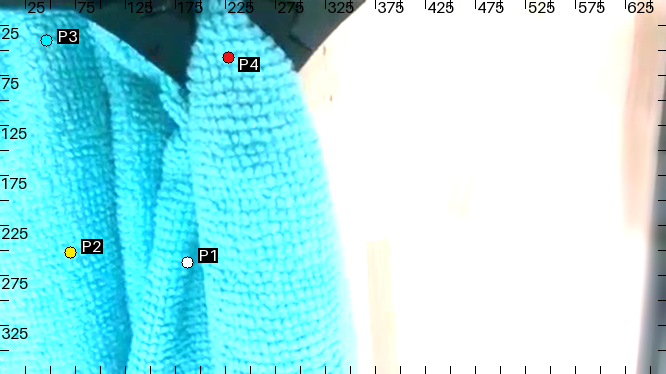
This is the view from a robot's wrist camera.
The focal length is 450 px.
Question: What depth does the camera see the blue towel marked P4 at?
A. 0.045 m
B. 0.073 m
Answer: B

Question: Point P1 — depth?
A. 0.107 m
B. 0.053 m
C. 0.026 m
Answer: A

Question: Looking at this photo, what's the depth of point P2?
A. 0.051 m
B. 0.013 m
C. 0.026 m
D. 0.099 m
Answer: D

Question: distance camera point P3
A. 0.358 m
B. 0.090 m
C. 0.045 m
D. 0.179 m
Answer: B

